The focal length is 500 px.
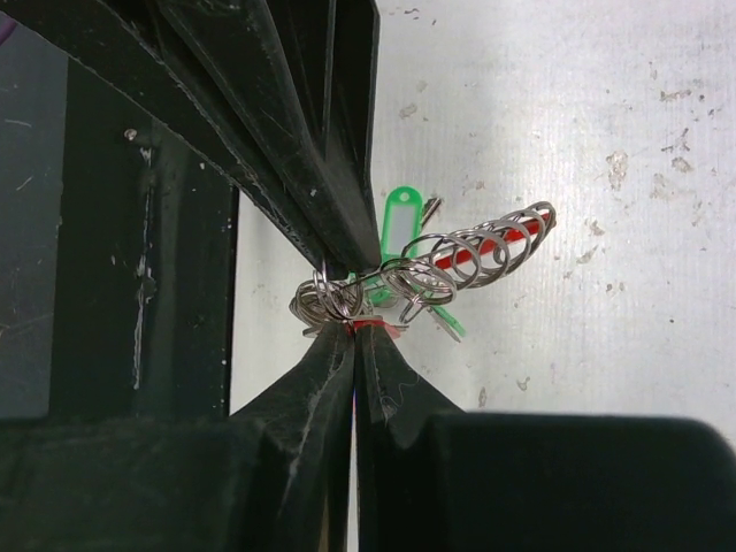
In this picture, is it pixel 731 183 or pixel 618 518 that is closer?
pixel 618 518

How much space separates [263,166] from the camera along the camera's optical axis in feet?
0.395

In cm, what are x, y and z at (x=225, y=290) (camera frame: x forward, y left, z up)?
(32.3, 9.2, -0.9)

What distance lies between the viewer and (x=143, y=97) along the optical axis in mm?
109

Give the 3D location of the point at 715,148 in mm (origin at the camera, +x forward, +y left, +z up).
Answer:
(267, -187, 68)

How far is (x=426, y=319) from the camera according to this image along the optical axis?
295 mm

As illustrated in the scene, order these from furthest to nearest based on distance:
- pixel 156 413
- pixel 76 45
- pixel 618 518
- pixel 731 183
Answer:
pixel 156 413
pixel 731 183
pixel 76 45
pixel 618 518

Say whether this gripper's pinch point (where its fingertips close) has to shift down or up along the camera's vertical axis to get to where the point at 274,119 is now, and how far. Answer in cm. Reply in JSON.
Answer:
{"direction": "up", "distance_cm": 5.2}

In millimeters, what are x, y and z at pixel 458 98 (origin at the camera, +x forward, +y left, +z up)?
(297, -54, 106)

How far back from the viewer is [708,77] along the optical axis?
0.269 metres

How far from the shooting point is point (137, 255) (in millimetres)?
336

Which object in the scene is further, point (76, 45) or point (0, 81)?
point (0, 81)

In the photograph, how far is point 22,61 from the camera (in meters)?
0.364

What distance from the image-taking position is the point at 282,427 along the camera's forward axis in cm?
7.3

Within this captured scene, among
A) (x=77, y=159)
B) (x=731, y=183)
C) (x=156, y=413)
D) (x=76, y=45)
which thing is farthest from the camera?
(x=77, y=159)

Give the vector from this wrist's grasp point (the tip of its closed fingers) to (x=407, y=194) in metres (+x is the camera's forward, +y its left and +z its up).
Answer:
(0.151, -0.028, 0.067)

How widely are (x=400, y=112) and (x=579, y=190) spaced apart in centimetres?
11.4

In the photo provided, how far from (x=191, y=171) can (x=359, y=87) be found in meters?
0.220

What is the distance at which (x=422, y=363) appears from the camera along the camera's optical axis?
0.294 metres

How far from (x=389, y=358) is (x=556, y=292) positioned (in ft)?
0.647

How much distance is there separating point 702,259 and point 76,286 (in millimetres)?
390

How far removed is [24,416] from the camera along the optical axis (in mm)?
350

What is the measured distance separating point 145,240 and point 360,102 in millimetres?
243

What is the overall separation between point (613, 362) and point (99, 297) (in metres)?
0.328

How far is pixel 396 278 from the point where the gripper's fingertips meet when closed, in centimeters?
2.2

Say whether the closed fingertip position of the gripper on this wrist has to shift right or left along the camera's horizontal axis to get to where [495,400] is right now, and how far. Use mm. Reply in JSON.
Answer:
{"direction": "right", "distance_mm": 77}

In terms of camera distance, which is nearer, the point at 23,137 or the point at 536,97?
the point at 536,97
